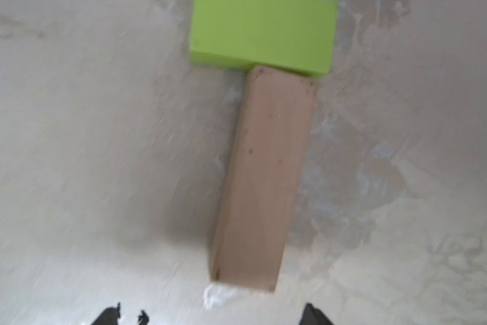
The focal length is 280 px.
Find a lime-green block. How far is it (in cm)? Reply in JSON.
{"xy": [255, 23], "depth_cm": 11.2}
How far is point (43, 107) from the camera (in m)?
0.120
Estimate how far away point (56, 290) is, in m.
0.126
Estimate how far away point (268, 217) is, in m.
0.119
